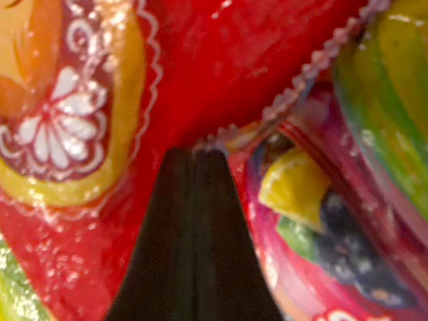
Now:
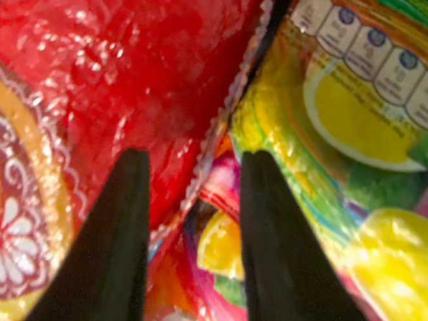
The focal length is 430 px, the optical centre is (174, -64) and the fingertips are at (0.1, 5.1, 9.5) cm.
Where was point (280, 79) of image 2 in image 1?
[423, 9]
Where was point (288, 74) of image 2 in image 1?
out of view
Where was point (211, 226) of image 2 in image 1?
[284, 161]
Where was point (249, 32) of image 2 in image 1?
out of view
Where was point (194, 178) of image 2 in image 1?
[290, 89]
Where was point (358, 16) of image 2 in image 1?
out of view
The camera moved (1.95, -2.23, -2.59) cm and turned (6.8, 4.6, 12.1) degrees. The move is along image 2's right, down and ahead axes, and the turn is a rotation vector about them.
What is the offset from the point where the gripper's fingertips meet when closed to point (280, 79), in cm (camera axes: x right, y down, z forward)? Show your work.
Match in image 1: (423, 9)
Lens distortion: small
Without the rotation = (423, 9) rotated by (-6.8, -4.6, -12.1) degrees = (398, 8)
Disparity in x = 398 − 280 = 118 px
Pixels from centre = 398 − 174 = 224 px
Depth = (focal length × move right − pixels from centre × move ahead) / disparity = (430 × 1.95 − 224 × (-2.59)) / 118 = (838.5 − (-580.16)) / 118 = 1418.66 / 118 = 12.0 cm
Right of the camera ≈ 3.0 cm
Down from the camera ≈ 3.7 cm
From the fingertips = (right, down, depth) − fingertips = (3.0, 3.7, 12.0) − (0.1, 5.1, 9.5) = (2.9, -1.4, 2.5) cm
If I closed now, would that point be between the fingertips? no
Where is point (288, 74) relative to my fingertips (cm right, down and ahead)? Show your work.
Match in image 1: out of view, so can't triangulate
Depth ≈ 11.9 cm
Right of the camera ≈ 3.2 cm
Down from the camera ≈ 3.6 cm
From the fingertips = (right, down, depth) − fingertips = (3.2, 3.6, 11.9) − (0.1, 5.1, 9.5) = (3.1, -1.5, 2.4) cm
If I closed now, would that point be between the fingertips? no
